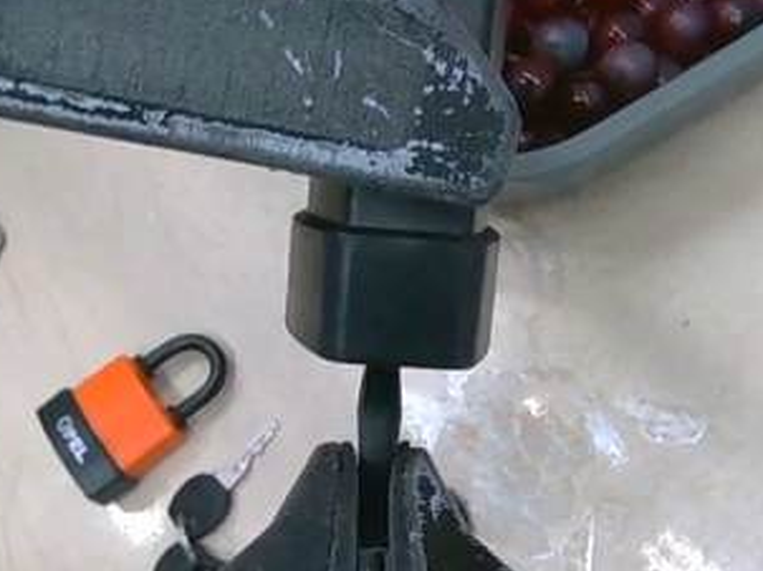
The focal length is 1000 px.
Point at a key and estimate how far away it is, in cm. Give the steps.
Pixel: (200, 504)
Edges: (178, 529), (279, 427)
Apparent span = √((279 − 178)² + (529 − 427)²) = 144 px
True span ≈ 5.4 cm
Depth = focal length × true span ÷ apparent span = 1000 × 5.4 ÷ 144 = 37.5 cm
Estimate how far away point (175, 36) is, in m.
0.106
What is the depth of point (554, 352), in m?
0.364
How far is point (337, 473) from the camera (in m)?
0.130
